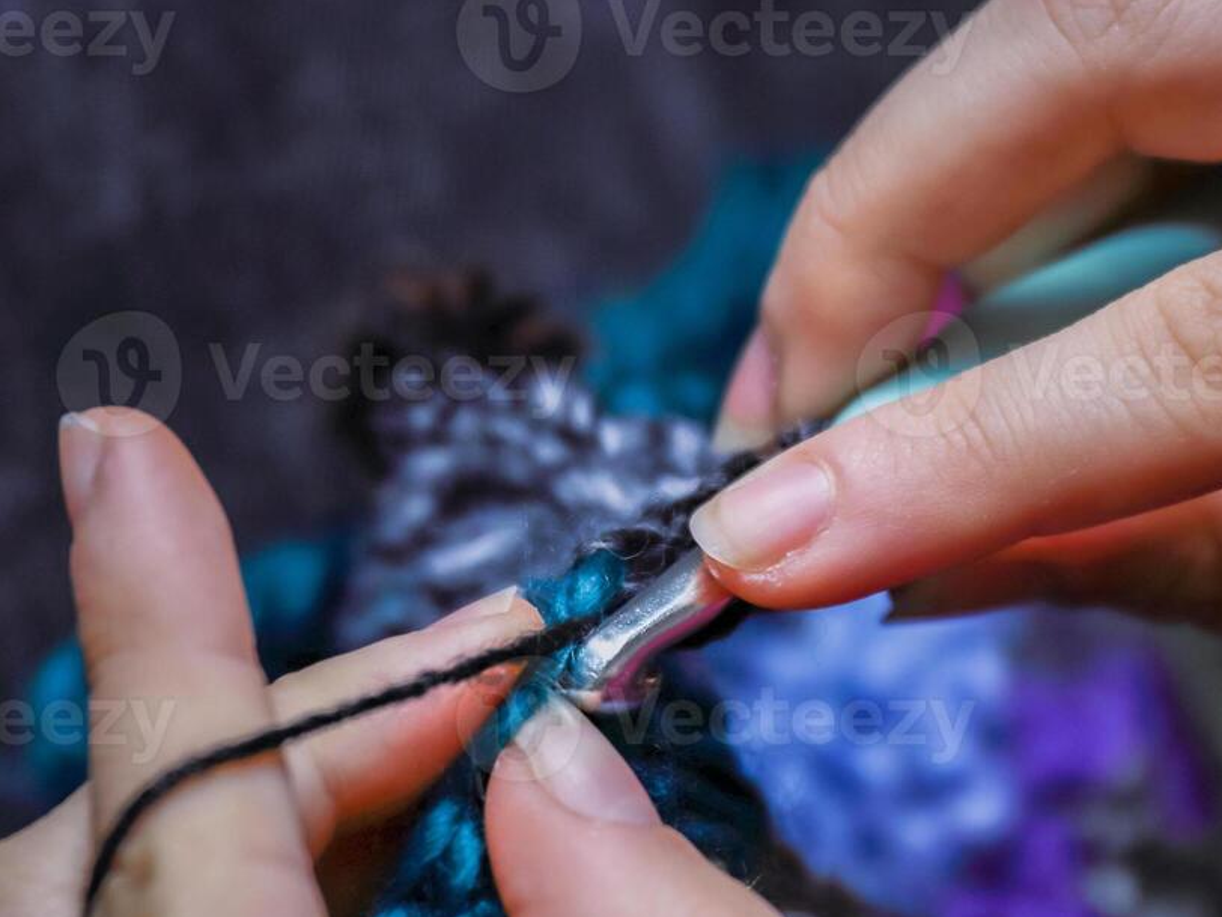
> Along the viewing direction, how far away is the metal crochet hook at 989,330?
approx. 151 millimetres
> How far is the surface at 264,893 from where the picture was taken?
approx. 117 millimetres
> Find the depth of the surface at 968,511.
approx. 127 millimetres
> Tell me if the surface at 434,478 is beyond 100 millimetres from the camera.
yes
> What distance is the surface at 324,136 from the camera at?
approx. 202 millimetres
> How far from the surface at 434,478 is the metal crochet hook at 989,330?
approx. 46 millimetres
